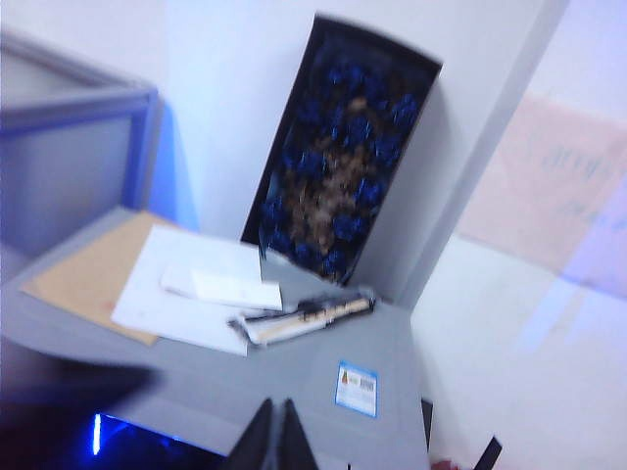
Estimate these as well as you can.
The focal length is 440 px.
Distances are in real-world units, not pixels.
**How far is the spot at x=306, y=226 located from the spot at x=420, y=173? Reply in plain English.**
246 millimetres or so.

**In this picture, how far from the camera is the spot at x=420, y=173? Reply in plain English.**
The depth is 840 millimetres.

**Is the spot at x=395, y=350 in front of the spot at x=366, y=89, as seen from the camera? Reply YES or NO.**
YES.

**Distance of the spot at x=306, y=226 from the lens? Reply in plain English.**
About 774 millimetres.

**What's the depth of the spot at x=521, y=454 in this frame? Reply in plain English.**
About 761 millimetres from the camera.

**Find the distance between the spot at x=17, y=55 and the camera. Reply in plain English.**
Approximately 910 millimetres.

